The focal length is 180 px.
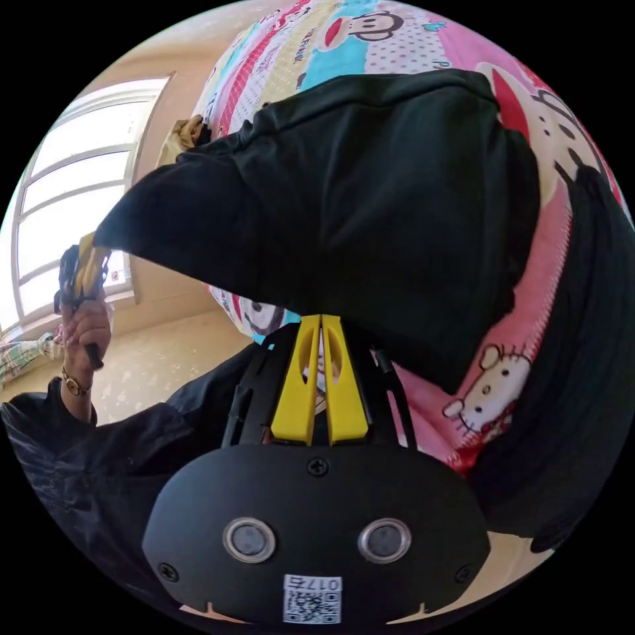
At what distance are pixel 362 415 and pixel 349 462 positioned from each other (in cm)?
2.2

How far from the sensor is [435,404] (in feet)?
0.465

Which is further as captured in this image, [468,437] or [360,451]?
[468,437]

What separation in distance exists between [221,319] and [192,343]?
414 mm

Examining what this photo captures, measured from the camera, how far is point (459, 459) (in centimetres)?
11.9

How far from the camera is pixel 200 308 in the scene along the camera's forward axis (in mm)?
1605

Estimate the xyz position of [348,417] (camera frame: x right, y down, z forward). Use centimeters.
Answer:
(1.1, 3.5, 6.3)

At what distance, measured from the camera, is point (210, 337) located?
54.88 inches

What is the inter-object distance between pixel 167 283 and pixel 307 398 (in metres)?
1.786

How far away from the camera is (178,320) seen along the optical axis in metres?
1.456

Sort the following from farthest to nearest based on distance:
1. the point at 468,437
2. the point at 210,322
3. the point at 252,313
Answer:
the point at 210,322
the point at 252,313
the point at 468,437

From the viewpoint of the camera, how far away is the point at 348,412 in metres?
0.065

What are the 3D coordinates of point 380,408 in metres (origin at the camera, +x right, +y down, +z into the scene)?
(0.024, 0.033, 0.066)

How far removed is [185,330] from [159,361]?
1.344 feet

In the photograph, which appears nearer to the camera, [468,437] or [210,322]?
[468,437]

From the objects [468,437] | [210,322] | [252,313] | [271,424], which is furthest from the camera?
[210,322]

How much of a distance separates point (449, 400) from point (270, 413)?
15.7 centimetres

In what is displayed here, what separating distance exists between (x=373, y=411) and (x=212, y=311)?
1.975m

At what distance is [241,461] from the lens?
0.044 m

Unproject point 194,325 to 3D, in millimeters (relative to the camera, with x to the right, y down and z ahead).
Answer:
(-1124, 22, 1457)

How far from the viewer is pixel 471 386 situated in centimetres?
12.0

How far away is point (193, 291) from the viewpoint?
1481mm

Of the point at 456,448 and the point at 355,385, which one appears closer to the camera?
the point at 355,385
